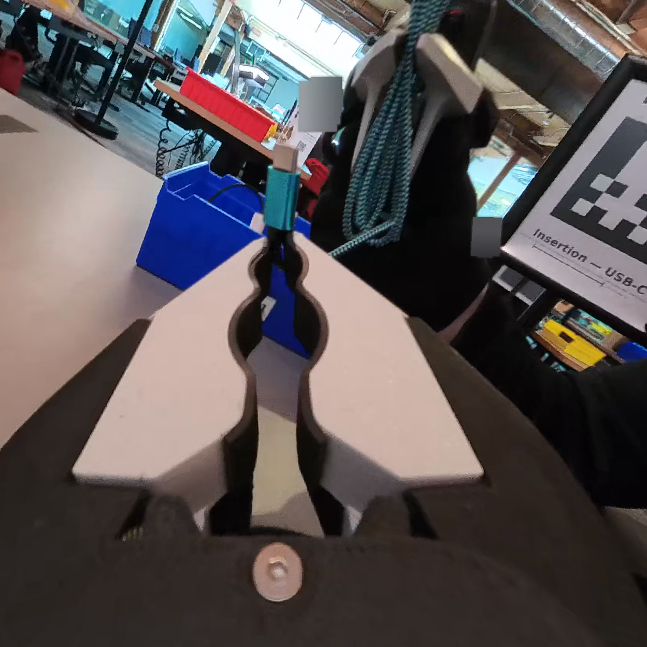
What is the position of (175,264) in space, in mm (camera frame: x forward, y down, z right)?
(428, -66, -161)

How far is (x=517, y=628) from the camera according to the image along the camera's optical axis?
51mm

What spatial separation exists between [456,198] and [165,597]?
25.2 centimetres

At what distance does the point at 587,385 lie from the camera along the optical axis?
1.310 feet

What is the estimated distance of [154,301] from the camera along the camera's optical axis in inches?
15.57

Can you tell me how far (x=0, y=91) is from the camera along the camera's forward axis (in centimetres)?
61.5

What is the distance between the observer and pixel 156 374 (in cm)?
7.9

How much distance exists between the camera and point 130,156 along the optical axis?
3276 mm

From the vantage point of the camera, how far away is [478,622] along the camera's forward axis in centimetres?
5.1

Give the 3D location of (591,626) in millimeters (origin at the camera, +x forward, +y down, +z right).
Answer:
(56, 34, 30)

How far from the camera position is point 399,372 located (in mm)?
85

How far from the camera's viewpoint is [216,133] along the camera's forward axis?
1.68 meters

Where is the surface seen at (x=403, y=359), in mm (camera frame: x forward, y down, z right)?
(87, 6, 15)
